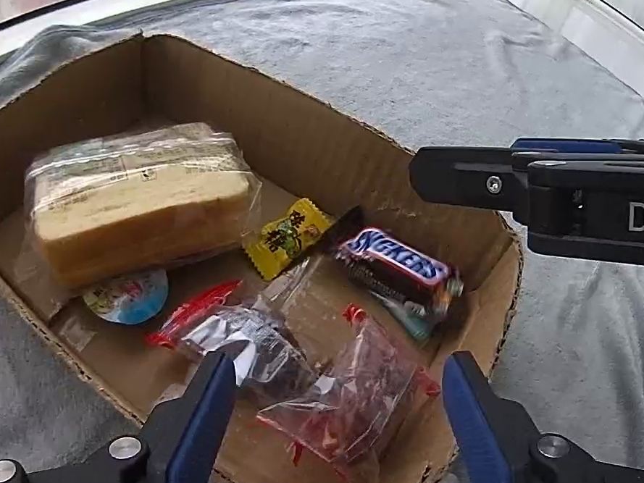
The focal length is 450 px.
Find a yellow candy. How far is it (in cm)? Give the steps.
Location: (286, 234)
Opposite edges: (274, 221), (303, 255)
Apparent size = √((303 − 274)² + (255 − 221)²) = 45 px
True size ≈ 2.4 cm
Depth = focal length × true size / apparent size = 450 × 2.4 / 45 = 24.0 cm
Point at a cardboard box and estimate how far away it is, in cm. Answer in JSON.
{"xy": [319, 140], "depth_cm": 23.9}
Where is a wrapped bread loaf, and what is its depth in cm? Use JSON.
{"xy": [138, 197], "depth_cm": 17.6}
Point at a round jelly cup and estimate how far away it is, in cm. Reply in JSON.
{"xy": [127, 295], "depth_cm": 17.8}
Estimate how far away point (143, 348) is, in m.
0.185
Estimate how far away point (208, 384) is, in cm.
9.6
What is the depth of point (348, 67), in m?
0.380
